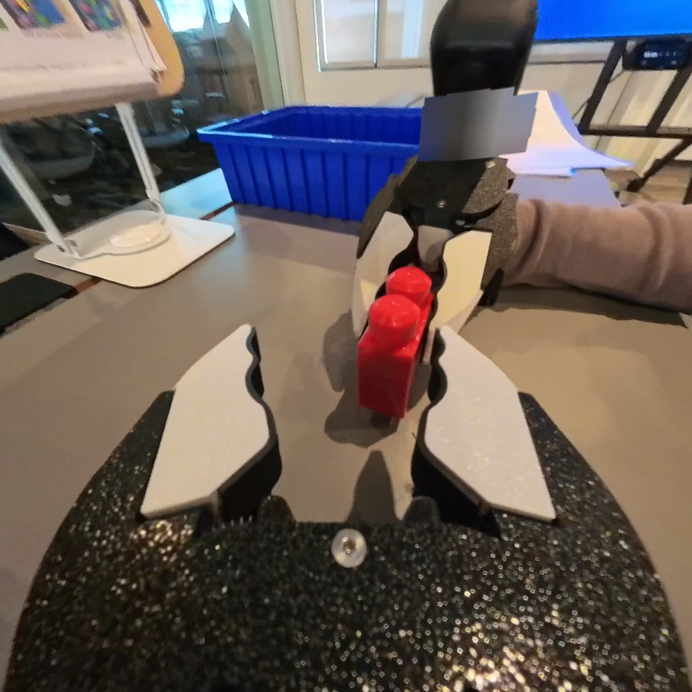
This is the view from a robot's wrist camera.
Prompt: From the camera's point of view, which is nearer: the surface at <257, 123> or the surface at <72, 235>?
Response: It's the surface at <72, 235>.

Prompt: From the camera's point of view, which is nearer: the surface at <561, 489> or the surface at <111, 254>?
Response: It's the surface at <561, 489>.

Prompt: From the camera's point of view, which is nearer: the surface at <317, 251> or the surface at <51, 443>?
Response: It's the surface at <51, 443>.

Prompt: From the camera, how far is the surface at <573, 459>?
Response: Around 6.9 cm.

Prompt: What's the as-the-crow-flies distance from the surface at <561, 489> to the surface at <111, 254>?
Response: Close to 49.9 cm.

